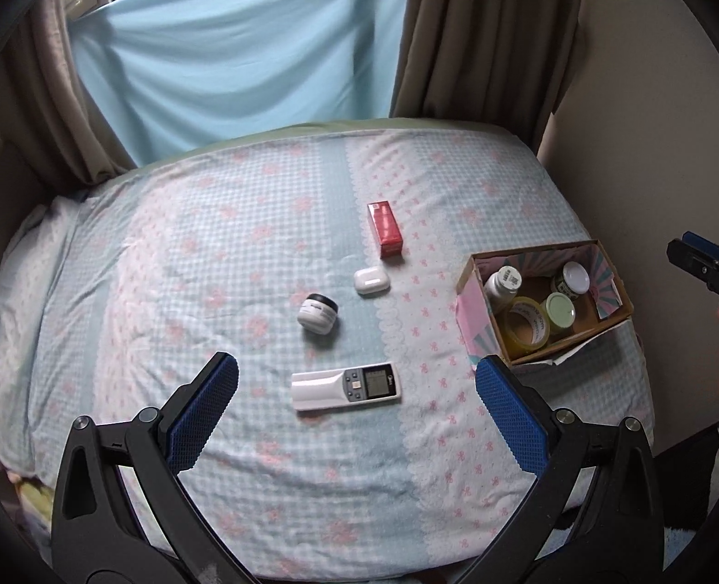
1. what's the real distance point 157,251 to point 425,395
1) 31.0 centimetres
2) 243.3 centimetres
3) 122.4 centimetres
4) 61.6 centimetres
4
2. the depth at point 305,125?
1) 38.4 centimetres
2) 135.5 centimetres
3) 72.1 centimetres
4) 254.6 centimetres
3
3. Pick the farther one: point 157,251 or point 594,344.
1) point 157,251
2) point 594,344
1
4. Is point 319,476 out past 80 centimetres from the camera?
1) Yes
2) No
2
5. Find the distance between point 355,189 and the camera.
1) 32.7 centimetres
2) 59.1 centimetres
2
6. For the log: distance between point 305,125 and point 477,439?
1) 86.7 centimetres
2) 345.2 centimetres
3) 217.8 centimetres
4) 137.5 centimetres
1
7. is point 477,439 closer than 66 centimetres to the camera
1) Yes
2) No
1
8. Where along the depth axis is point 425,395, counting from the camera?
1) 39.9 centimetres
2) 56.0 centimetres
1
